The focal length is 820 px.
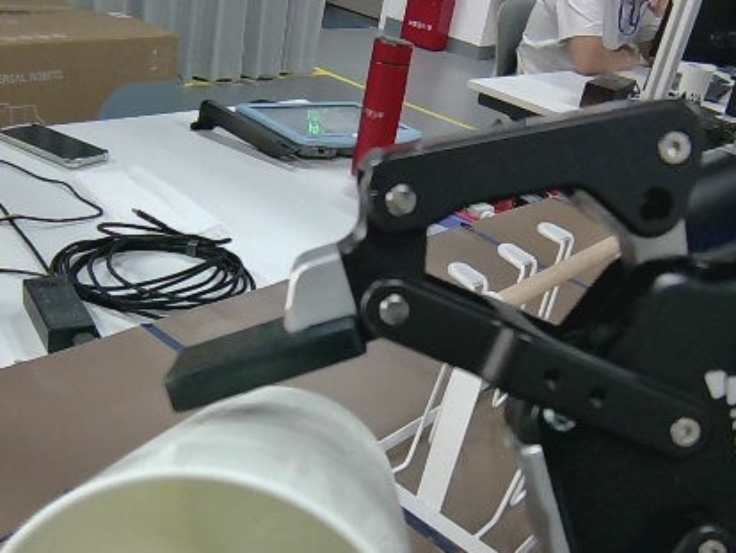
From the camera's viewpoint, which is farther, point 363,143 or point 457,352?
point 363,143

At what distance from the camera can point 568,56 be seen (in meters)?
2.550

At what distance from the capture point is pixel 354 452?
18.1cm

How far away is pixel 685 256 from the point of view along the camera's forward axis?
0.511 feet

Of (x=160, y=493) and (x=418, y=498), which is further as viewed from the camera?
(x=418, y=498)

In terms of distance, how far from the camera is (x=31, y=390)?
2.000 feet

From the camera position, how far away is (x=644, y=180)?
148 millimetres

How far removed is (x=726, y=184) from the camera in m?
0.192

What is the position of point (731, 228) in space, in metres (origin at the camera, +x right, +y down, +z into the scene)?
(0.084, -0.011, 0.192)

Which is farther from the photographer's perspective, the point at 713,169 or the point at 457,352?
the point at 713,169

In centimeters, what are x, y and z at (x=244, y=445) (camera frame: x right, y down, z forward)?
(-2.3, 3.2, 15.2)

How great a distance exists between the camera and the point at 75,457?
554 millimetres

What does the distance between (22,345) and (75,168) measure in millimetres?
472

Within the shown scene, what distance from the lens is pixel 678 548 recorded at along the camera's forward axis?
0.153 m

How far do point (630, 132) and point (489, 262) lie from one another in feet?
2.786

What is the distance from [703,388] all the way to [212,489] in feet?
0.371

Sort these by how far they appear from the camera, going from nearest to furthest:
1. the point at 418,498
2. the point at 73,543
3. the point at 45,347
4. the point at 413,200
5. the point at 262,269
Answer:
the point at 413,200 < the point at 73,543 < the point at 418,498 < the point at 45,347 < the point at 262,269

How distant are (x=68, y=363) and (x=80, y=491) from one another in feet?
1.757

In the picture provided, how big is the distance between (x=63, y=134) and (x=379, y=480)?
4.051 ft

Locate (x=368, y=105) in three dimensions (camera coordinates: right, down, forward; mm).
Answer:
(1, -272, 1334)

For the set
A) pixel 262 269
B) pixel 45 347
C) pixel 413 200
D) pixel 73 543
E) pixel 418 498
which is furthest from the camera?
pixel 262 269

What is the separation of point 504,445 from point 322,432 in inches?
19.81

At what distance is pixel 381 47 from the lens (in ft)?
4.239
